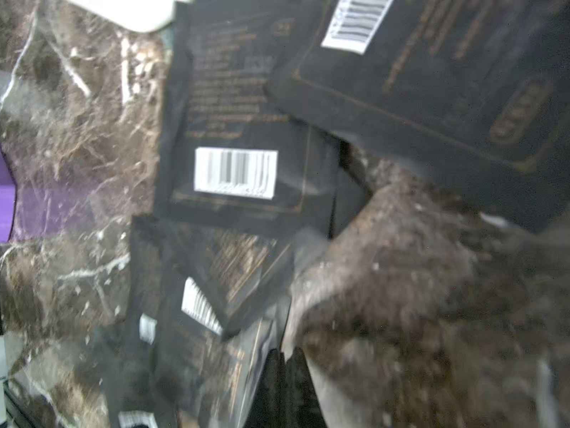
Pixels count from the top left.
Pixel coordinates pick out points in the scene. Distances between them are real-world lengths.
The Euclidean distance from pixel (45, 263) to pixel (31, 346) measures 13.0 cm.
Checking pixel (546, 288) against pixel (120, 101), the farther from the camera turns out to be pixel (120, 101).
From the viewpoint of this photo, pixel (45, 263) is 25.2 cm away.
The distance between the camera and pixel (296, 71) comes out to 7.9 cm.
